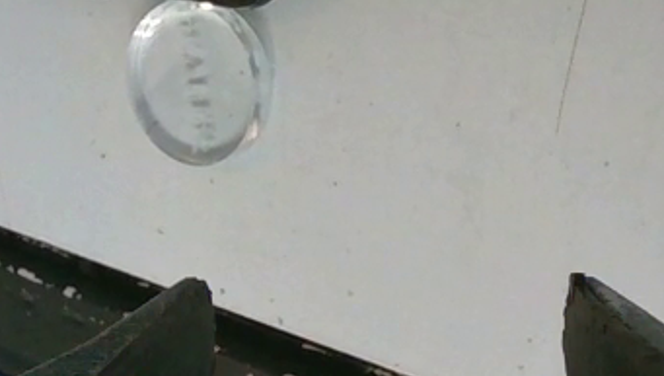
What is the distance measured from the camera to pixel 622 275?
235 mm

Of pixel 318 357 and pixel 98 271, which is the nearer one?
pixel 318 357

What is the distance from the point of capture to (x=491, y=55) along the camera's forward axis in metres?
0.240

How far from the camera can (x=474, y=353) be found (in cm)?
26.7

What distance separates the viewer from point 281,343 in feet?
1.020

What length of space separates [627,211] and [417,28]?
8.2 cm

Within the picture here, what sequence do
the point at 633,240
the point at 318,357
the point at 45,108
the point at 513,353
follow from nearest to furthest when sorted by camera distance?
the point at 633,240, the point at 513,353, the point at 318,357, the point at 45,108

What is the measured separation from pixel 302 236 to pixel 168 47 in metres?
0.082

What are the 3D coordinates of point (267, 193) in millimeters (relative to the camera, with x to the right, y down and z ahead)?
(-22, 2, 296)

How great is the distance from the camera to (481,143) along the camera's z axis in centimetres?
24.8

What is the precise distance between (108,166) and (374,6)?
13.6cm

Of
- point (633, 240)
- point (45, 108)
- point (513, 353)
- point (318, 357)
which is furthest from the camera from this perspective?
point (45, 108)

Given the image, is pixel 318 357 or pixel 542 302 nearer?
pixel 542 302

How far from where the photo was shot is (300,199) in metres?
0.289

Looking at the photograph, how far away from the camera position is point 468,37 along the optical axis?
243mm

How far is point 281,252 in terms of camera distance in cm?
29.9

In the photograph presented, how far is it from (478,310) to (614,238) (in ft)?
0.167

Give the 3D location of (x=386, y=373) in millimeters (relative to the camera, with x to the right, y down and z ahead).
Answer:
(19, 64, 289)

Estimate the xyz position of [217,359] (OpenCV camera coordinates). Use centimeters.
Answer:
(-4.3, 6.6, 32.5)

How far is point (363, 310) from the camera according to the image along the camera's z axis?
0.287 metres

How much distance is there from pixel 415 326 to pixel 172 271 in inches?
4.15

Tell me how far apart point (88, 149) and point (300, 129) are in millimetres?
103
